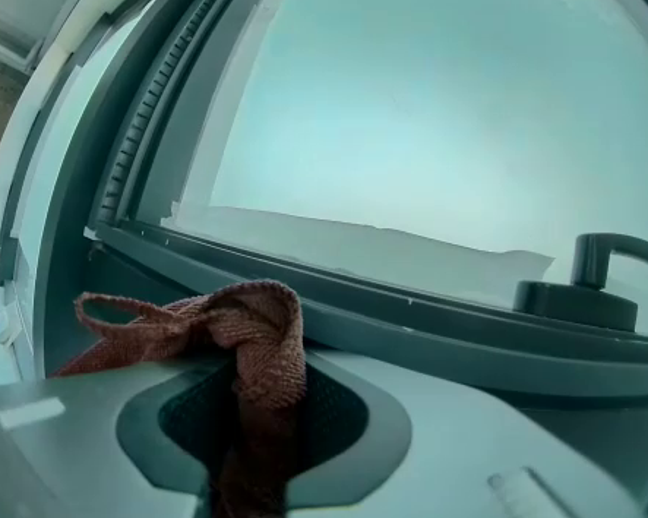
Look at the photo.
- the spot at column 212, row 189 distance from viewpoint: 21.0 cm
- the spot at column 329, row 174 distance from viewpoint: 18.5 cm
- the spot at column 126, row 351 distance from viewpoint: 6.8 cm
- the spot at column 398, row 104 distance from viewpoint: 17.7 cm
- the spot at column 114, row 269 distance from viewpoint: 14.3 cm
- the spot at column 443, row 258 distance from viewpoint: 16.2 cm
